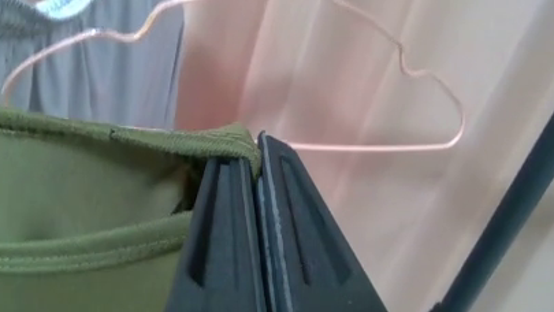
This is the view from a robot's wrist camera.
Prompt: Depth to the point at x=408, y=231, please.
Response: 64.0 centimeters

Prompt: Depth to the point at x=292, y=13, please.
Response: 57.5 centimeters

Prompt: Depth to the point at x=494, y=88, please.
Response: 54.5 centimeters

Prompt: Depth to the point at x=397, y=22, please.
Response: 54.9 centimeters

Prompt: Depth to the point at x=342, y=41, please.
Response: 57.3 centimeters

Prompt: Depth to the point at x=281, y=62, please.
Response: 60.0 centimeters

